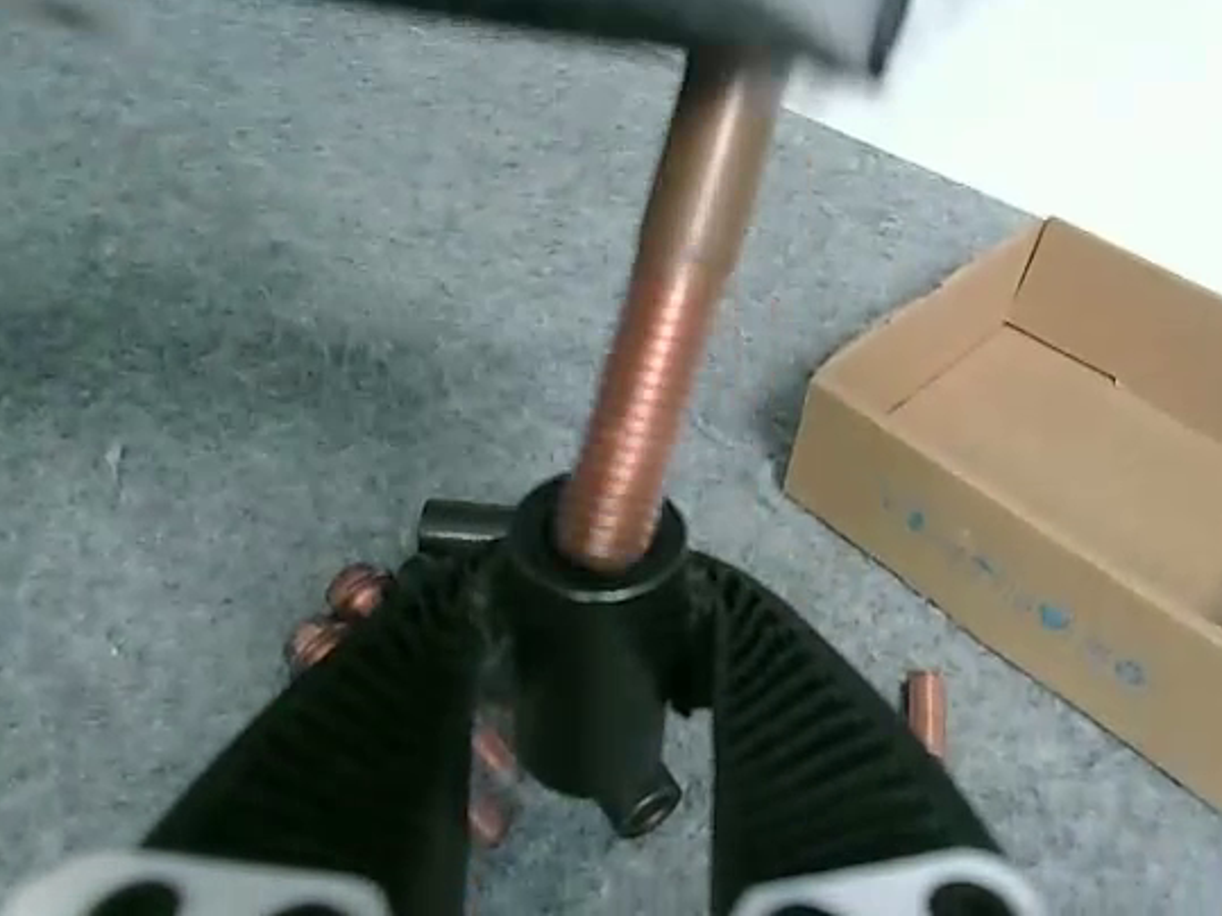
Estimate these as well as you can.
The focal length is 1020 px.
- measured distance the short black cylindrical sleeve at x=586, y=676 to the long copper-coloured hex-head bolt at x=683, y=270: 5cm
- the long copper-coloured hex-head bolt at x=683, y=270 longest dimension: 5cm
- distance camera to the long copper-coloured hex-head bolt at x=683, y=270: 10cm
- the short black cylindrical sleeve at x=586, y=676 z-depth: 11cm
